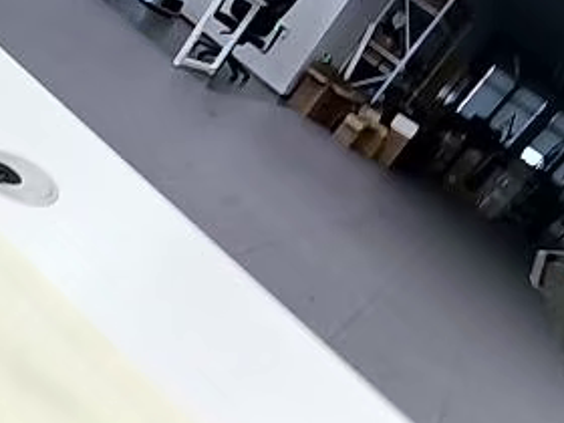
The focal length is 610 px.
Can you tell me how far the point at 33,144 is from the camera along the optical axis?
17.77 inches

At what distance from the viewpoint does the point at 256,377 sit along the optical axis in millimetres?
374

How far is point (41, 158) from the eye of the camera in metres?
0.443

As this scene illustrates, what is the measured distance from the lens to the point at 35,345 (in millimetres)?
297

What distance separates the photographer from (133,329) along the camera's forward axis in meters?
0.349

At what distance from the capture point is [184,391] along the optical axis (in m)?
0.330
